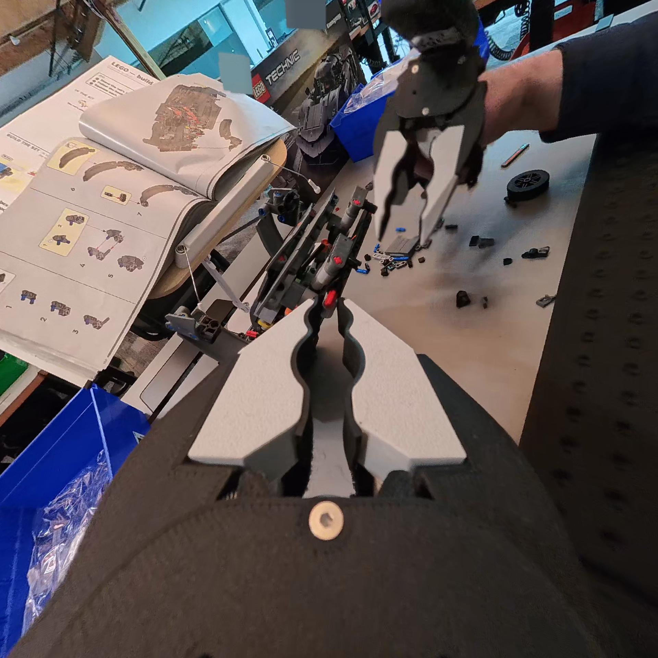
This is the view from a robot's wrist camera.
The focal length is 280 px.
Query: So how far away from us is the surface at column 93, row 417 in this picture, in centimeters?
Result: 45.7 cm.
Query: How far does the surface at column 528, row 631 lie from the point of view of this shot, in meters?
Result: 0.038 m.
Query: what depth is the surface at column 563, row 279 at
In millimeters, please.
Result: 255 mm.
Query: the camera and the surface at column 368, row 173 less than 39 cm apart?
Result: No.
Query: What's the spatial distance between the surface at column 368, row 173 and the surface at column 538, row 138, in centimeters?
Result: 31.9 cm.
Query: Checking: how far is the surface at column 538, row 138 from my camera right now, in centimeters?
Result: 40.2 cm.
